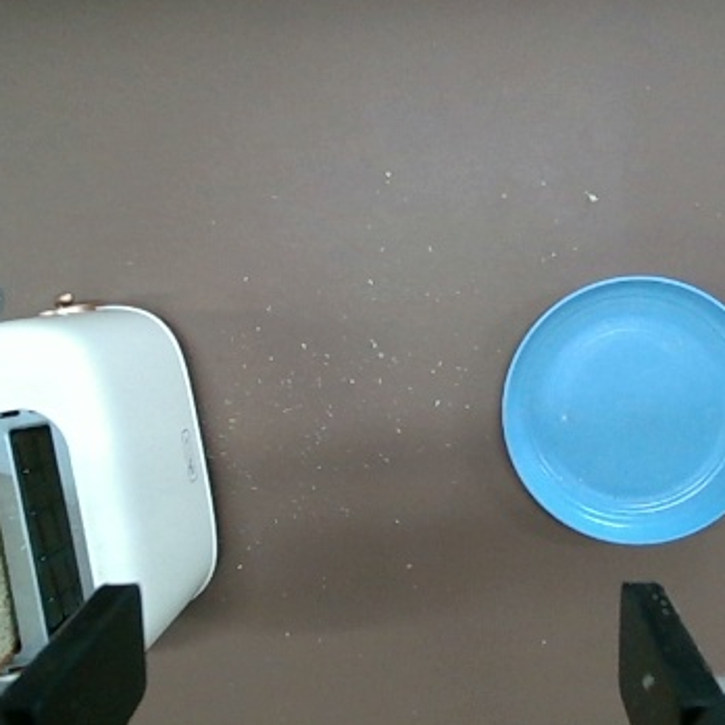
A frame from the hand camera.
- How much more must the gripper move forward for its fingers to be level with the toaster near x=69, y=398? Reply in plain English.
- The remaining forward travel before the fingers are even with the toaster near x=69, y=398 is 29.3 cm.
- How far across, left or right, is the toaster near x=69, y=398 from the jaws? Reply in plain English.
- The horizontal offset in the image from the tool tip to the toaster near x=69, y=398 is 19.9 cm left.
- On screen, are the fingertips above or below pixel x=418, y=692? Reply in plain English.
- In the frame, the fingertips are above pixel x=418, y=692.
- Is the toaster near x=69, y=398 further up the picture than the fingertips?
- Yes.
